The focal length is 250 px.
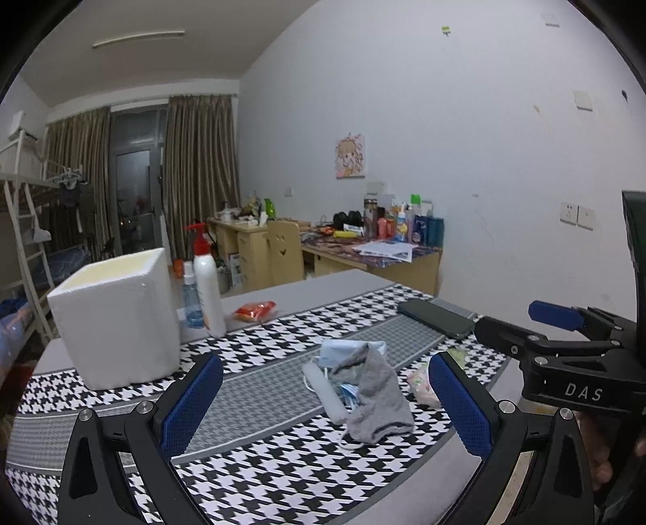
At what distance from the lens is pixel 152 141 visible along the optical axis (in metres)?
2.652

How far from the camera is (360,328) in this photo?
0.446 metres

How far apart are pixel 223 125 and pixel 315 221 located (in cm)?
268.0

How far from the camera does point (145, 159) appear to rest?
106.00 inches

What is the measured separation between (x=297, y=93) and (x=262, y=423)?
255.3 centimetres

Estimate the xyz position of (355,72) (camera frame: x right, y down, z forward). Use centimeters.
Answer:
(22.0, -148.5, 129.9)

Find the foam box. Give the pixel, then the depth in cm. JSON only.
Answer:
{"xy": [117, 318], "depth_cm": 23.1}

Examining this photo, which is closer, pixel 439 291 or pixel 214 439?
pixel 214 439

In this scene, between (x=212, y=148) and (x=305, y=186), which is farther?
(x=212, y=148)

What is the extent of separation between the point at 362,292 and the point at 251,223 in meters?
1.678

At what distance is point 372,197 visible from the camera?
1.494 m

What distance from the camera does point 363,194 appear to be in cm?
157.4

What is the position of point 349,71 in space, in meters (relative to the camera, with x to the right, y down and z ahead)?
(0.176, -1.534, 1.337)

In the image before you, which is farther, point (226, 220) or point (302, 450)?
point (226, 220)

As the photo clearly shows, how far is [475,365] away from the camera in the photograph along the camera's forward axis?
0.319 metres

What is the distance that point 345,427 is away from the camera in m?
0.238

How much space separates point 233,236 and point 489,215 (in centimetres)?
239.9

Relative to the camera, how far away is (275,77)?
2.125 meters
